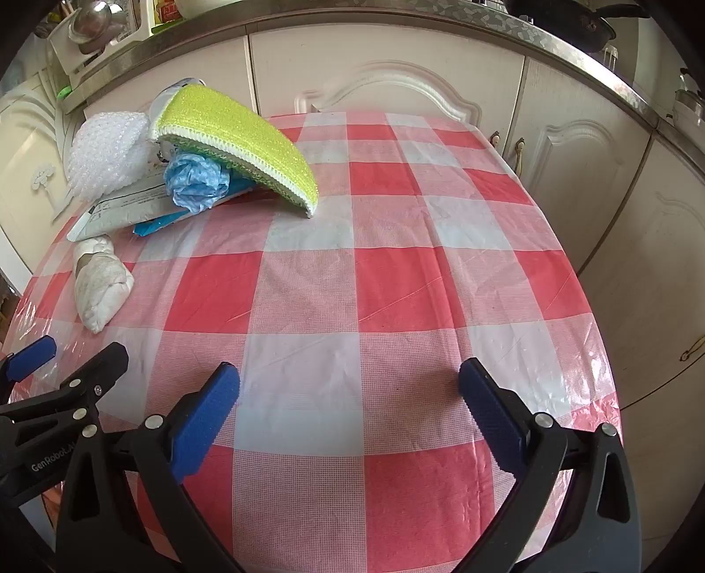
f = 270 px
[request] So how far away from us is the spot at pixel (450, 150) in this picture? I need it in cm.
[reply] 24.7
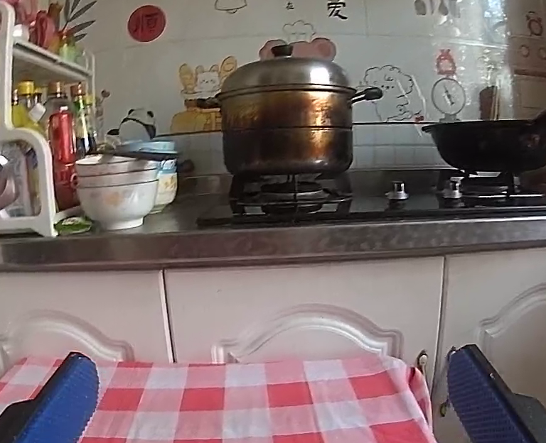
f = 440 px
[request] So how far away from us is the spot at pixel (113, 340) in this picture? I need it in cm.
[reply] 61.5
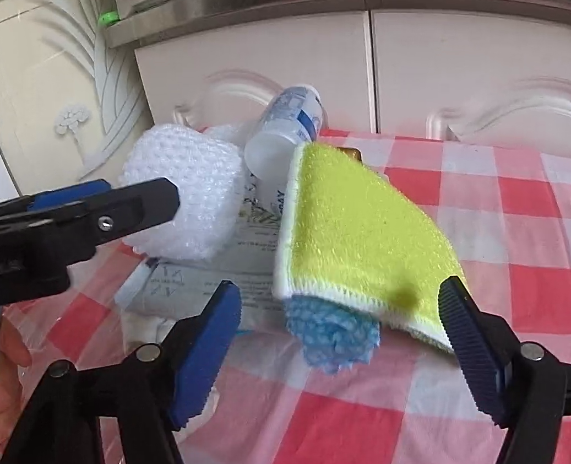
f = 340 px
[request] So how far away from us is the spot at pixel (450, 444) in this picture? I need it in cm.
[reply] 12.5
